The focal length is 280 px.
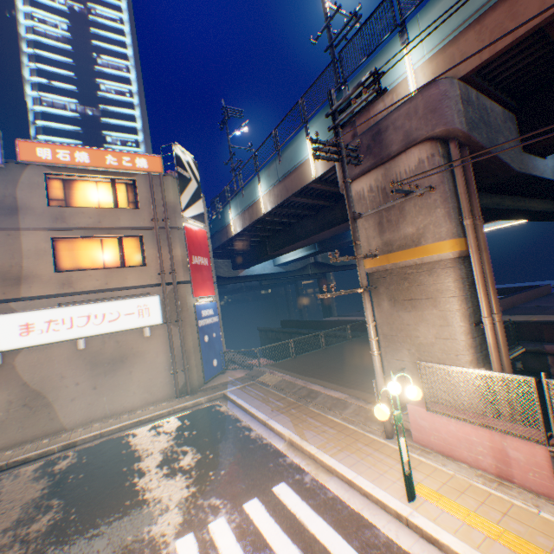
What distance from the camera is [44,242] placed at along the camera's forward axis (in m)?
12.2

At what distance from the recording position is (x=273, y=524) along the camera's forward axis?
5590 millimetres

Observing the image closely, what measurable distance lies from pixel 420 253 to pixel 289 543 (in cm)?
744

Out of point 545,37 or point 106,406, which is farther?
point 106,406

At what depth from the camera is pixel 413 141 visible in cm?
780

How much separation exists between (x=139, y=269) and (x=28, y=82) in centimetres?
4129

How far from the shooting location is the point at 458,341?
293 inches

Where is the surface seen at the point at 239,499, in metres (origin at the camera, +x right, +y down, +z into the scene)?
(-0.88, 5.16, 6.44)

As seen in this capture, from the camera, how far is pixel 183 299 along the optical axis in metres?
14.8

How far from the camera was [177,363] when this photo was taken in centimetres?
1427

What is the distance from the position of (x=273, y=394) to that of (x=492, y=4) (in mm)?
14043

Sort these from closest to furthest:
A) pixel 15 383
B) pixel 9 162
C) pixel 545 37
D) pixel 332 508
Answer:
pixel 332 508 < pixel 545 37 < pixel 15 383 < pixel 9 162

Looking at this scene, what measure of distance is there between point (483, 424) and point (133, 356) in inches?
533

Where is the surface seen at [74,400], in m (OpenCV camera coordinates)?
(-8.80, 5.35, 12.01)

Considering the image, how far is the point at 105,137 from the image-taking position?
39.3 meters

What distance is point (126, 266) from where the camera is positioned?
1421 centimetres

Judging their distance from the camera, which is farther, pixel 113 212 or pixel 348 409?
pixel 113 212

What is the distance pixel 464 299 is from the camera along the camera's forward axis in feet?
24.2

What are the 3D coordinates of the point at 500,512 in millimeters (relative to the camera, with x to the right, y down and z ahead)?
(3913, 4125, 4844)

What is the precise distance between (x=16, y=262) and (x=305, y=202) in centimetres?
1373

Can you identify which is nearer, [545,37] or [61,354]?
[545,37]

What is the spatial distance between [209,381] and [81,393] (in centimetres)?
603

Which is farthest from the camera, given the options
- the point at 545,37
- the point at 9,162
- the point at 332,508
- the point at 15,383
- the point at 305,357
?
the point at 305,357
